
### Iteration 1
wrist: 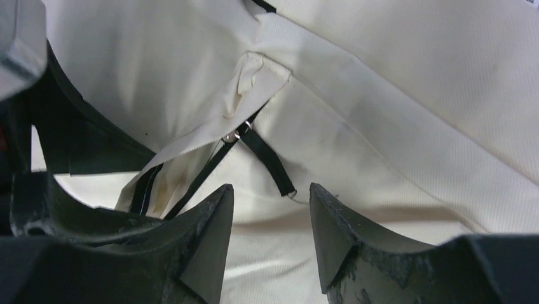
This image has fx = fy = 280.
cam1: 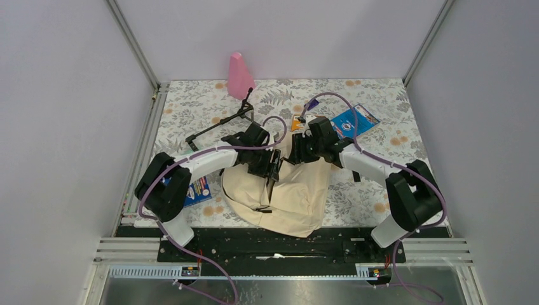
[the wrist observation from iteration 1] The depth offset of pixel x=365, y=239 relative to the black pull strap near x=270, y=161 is -9.6 cm.
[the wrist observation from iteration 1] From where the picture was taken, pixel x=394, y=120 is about 13.3 cm away.

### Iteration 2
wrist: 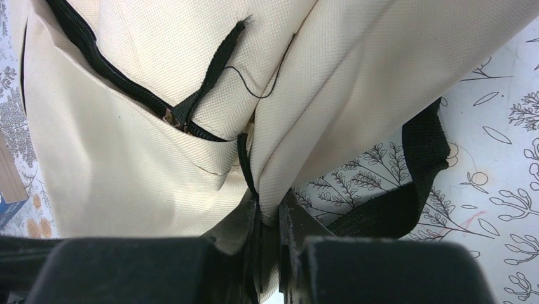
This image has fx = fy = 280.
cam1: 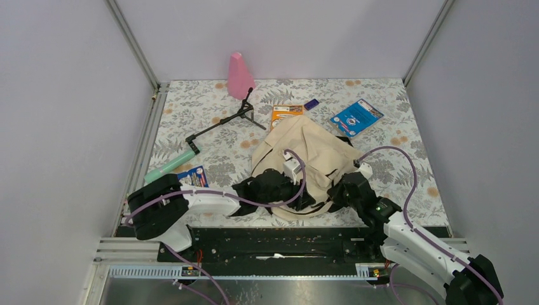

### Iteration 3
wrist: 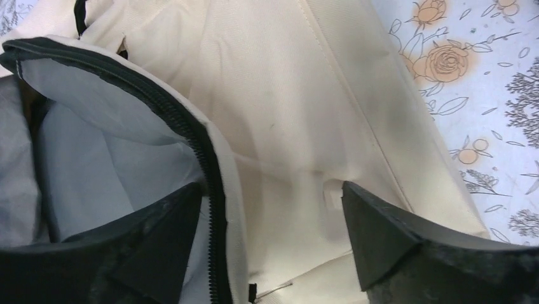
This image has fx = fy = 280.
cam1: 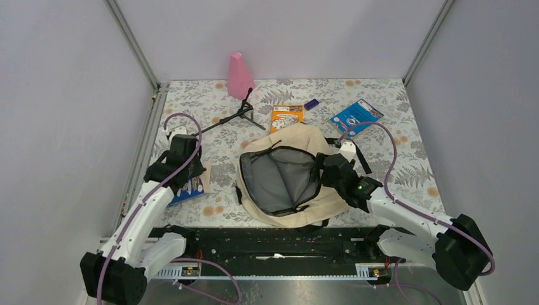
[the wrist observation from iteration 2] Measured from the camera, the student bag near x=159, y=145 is 18.5 cm away.
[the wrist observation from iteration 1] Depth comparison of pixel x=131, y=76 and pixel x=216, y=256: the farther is pixel x=131, y=76.
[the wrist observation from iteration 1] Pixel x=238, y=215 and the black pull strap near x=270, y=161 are 4.7 cm apart.
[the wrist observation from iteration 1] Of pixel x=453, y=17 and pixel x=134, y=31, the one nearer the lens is pixel x=453, y=17.
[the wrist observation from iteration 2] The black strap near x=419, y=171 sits 14.6 cm from the camera.
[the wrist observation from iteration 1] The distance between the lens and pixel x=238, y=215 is 18.7 cm.
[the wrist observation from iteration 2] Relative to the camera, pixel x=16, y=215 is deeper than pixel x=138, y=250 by 38.3 cm.
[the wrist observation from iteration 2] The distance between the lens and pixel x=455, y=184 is 14.4 cm.
